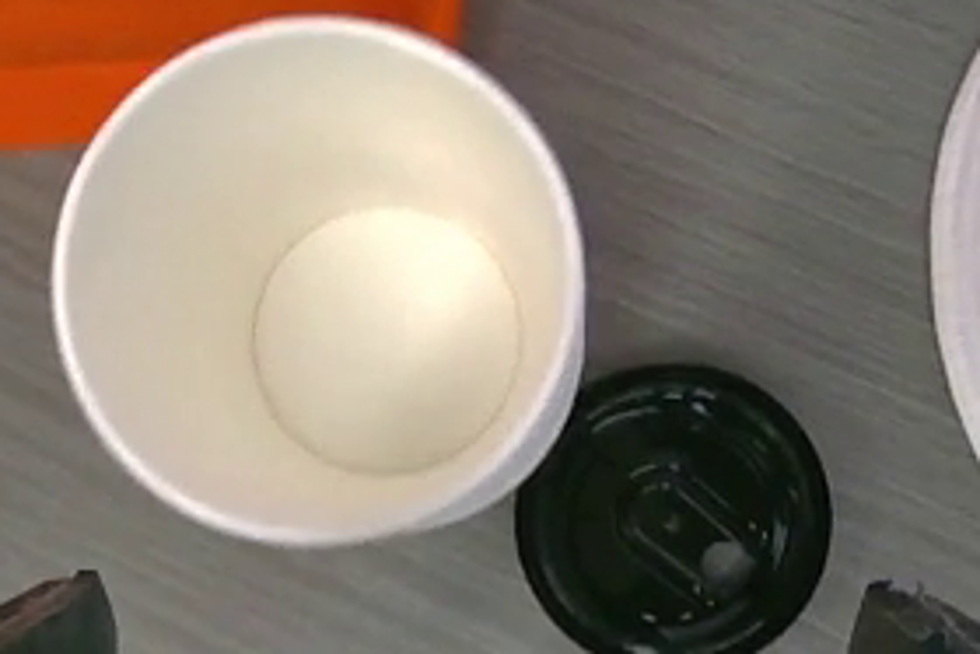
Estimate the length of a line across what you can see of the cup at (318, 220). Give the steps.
Physical span ~ 8.9 cm
Opposite edges: (318, 19), (318, 543)
Span in the image = 543 - 19 = 524 px
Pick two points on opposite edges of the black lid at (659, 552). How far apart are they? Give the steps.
Physical span ~ 8.8 cm
Opposite edges: (599, 652), (760, 390)
Span in the image = sqrt((760 - 599)**2 + (652 - 390)**2) = 308 px
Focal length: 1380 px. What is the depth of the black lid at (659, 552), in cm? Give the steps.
Distance = focal length * physical span / span in the image = 1380 * 8.8 / 308 = 39.4 cm
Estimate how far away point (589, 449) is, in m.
0.401
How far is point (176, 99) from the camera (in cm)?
23.6
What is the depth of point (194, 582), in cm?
42.3
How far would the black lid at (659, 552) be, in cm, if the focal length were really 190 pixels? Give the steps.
Distance = focal length * physical span / span in the image = 190 * 8.8 / 308 = 5.4 cm
